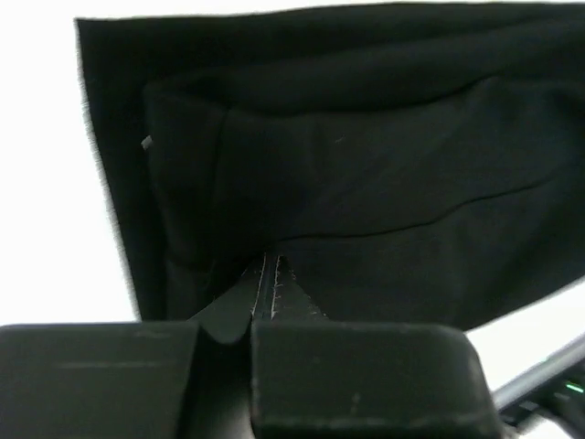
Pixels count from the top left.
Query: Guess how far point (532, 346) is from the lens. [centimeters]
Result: 33.5 centimeters.
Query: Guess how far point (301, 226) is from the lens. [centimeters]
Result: 15.5 centimeters.
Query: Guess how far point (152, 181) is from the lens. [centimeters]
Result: 12.5 centimeters.
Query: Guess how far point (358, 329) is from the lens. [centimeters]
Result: 3.4 centimeters.
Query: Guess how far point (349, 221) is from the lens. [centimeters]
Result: 16.3 centimeters.
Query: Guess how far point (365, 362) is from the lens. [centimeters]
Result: 3.2 centimeters.
